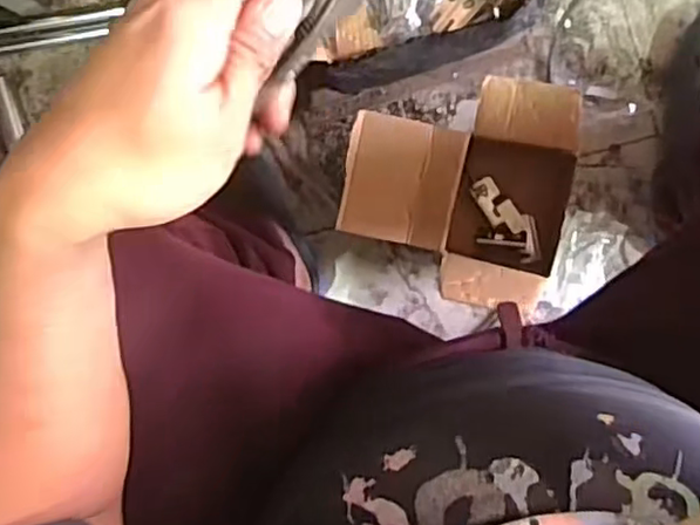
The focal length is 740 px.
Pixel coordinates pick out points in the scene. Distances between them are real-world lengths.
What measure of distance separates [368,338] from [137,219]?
12.99 inches

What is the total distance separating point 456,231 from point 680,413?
1.770ft

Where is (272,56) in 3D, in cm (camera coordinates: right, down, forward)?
(-3.3, -8.8, 31.6)

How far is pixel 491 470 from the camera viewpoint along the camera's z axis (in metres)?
0.392

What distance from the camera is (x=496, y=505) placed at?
38.0 centimetres

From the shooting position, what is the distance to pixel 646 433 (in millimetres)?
394

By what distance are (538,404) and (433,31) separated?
0.494 m

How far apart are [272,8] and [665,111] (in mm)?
736

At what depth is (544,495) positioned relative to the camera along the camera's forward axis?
1.242 ft

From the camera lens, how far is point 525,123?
830 mm

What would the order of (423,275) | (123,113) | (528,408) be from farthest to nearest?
(423,275), (528,408), (123,113)

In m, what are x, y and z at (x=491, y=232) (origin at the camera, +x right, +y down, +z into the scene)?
(0.179, -0.038, 0.945)

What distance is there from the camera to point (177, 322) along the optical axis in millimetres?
515

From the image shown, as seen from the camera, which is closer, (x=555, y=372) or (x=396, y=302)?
(x=555, y=372)

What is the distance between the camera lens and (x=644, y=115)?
36.15 inches

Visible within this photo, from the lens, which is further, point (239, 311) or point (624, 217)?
point (624, 217)

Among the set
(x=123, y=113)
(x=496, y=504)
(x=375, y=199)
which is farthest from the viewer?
(x=375, y=199)

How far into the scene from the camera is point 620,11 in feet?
3.015

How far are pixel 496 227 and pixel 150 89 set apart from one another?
2.311 ft

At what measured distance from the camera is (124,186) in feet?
0.965

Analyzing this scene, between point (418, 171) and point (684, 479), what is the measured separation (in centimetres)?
53.1

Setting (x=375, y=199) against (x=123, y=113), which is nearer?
(x=123, y=113)

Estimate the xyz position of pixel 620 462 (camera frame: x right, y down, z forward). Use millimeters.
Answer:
(139, 103, 385)
